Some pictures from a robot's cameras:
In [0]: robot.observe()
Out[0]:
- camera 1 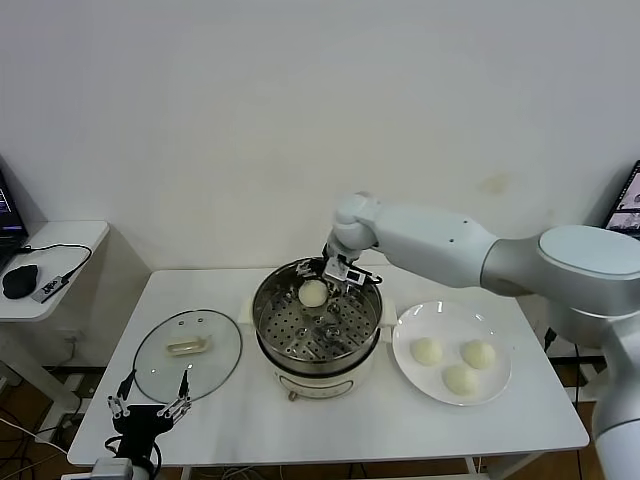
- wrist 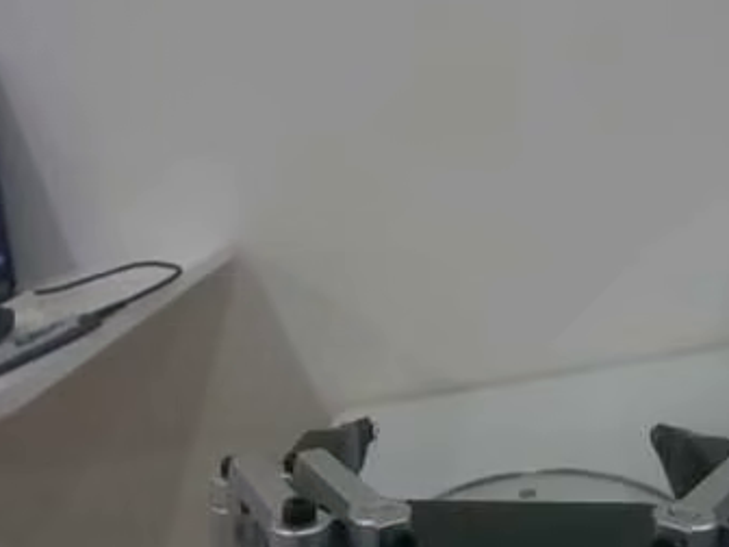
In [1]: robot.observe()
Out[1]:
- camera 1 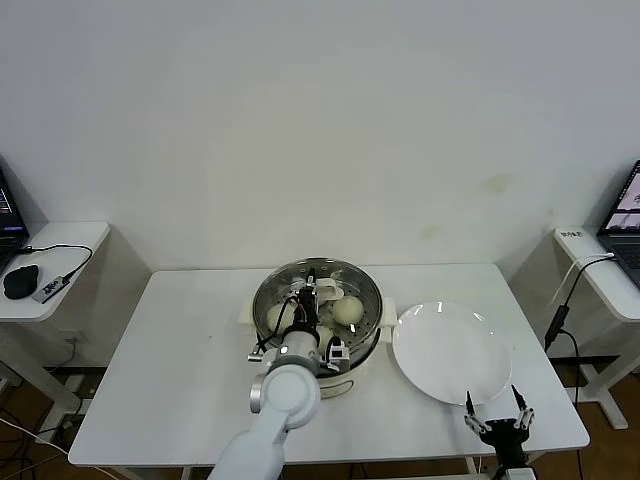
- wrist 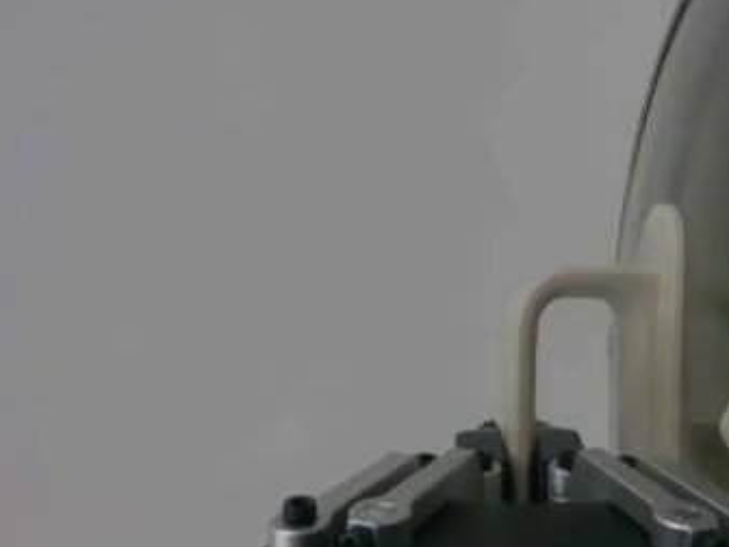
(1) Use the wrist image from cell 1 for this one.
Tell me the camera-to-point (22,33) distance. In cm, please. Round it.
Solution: 54
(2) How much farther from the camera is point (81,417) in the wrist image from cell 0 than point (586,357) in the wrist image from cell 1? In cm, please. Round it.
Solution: 41
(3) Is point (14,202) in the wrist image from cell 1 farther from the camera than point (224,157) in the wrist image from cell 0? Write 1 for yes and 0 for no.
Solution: 0
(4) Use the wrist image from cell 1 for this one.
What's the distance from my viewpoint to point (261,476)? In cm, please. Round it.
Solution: 53
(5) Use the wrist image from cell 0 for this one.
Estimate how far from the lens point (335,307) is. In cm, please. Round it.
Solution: 78
